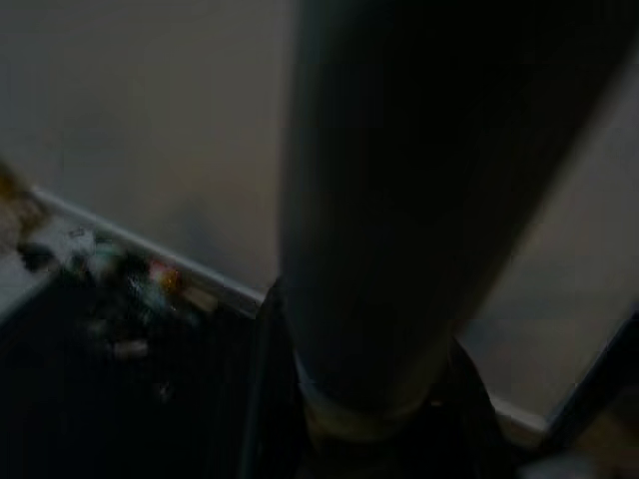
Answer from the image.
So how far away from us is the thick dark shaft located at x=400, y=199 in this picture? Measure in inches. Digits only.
2.4
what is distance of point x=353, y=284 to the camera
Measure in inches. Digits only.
2.5
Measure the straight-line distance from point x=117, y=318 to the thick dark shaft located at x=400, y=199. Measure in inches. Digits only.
40.8
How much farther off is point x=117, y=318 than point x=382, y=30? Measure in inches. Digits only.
34.9
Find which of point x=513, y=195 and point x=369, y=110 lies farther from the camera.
point x=369, y=110
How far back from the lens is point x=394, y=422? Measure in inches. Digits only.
2.7
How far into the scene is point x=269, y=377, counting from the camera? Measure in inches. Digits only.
2.5
